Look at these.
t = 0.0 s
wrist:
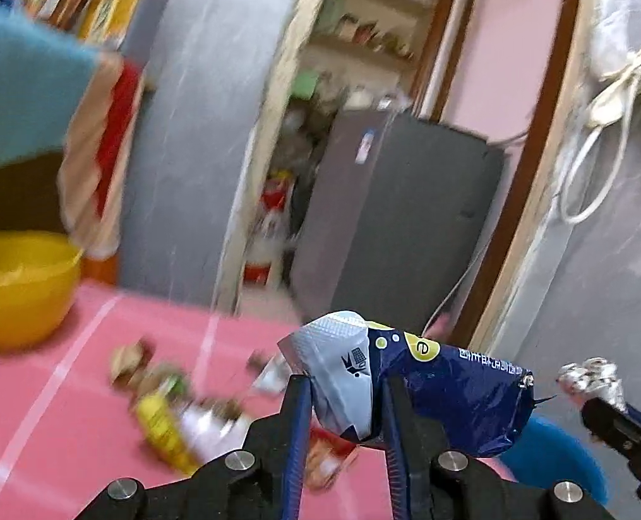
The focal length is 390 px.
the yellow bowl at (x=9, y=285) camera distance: 19.8 cm
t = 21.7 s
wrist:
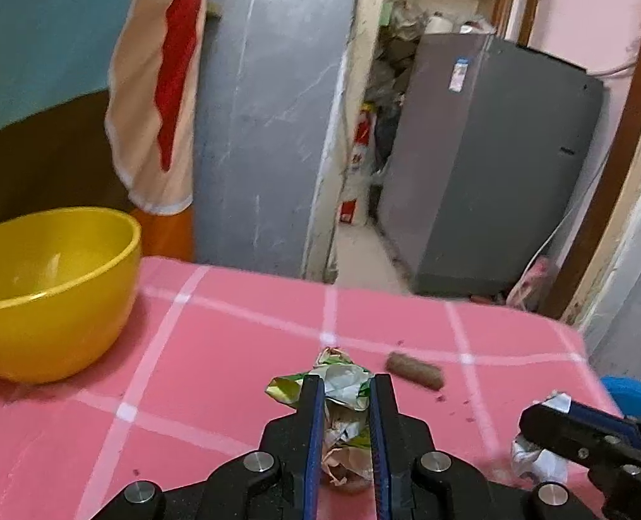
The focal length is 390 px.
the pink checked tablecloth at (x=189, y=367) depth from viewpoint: 20.7 cm
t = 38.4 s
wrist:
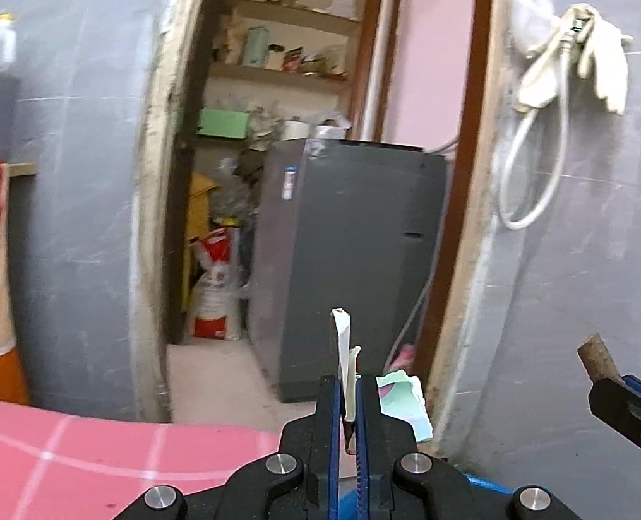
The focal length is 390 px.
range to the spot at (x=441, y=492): 6.2 cm
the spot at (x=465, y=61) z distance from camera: 114.3 cm
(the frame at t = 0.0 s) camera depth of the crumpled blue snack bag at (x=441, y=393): 12.8 cm
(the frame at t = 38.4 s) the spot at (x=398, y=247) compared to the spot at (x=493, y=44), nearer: the spot at (x=493, y=44)
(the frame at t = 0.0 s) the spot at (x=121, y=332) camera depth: 30.8 cm
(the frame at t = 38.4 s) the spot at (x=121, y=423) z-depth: 32.8 cm
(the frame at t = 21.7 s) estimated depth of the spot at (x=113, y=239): 23.0 cm
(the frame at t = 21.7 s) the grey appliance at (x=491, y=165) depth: 100.6 cm
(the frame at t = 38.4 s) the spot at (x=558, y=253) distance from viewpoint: 72.8 cm
